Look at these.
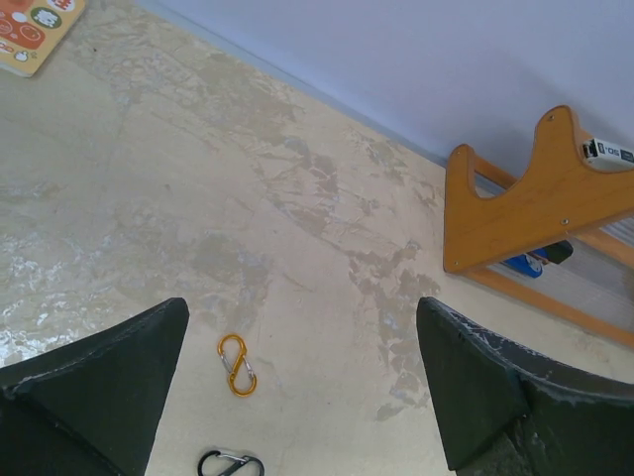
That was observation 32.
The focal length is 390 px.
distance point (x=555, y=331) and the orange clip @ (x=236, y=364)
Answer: Approx. 45.1 cm
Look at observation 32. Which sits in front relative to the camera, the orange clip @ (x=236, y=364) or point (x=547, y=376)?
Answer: Point (x=547, y=376)
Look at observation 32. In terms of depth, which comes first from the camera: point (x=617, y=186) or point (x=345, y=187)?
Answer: Point (x=617, y=186)
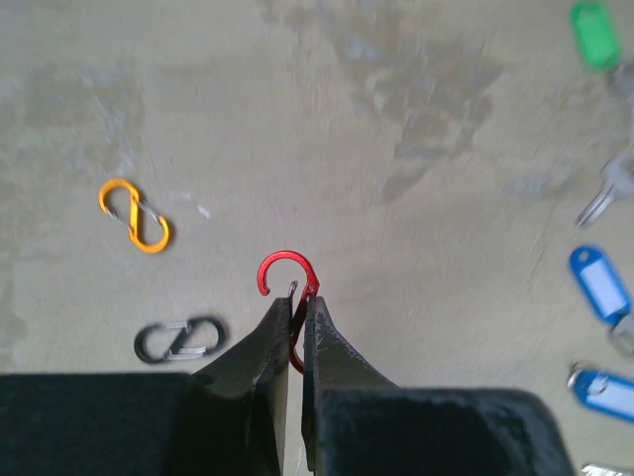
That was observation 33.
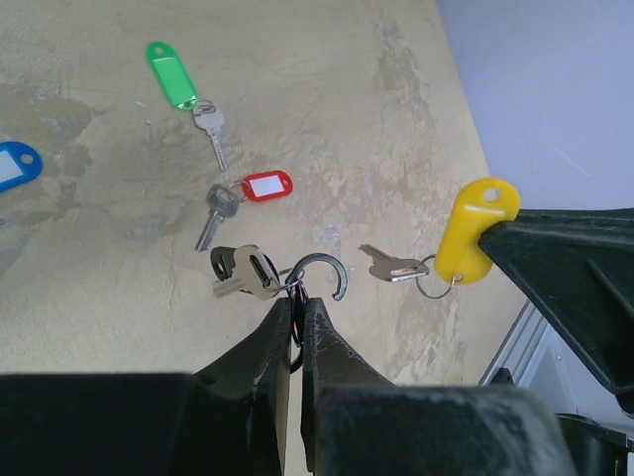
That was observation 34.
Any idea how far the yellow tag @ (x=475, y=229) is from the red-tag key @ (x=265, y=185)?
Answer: Approx. 19.7 cm
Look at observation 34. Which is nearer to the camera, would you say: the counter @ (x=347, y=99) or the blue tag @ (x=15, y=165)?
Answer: The blue tag
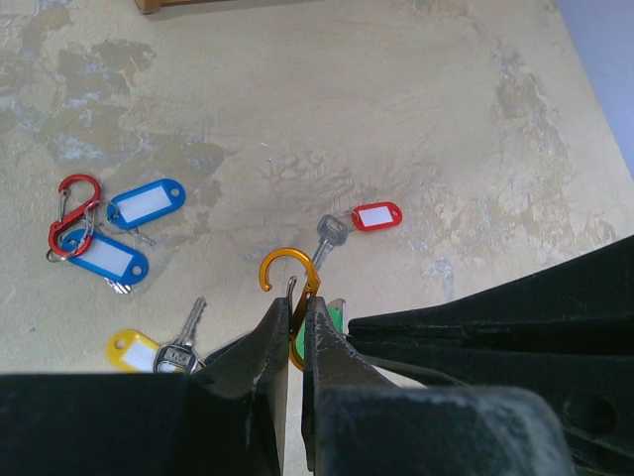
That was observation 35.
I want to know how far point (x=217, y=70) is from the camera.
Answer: Approx. 28.4 cm
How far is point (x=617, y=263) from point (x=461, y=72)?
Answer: Approx. 36.5 cm
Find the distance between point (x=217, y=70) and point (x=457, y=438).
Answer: Approx. 30.4 cm
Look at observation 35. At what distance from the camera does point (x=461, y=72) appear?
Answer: Approx. 39.2 cm
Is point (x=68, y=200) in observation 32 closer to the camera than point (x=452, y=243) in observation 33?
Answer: No
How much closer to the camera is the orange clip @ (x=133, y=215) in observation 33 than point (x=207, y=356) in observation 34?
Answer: 4.3 cm
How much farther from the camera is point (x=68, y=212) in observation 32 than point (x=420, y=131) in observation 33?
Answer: 6.6 cm
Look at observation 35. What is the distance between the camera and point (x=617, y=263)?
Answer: Approx. 8.3 cm
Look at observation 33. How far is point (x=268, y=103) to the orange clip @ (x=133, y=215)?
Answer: Approx. 10.5 cm
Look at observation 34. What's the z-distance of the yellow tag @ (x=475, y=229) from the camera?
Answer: Approx. 14.0 cm
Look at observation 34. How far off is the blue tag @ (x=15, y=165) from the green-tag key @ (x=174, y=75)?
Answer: Approx. 11.5 cm
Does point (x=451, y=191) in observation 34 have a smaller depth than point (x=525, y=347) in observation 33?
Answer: No
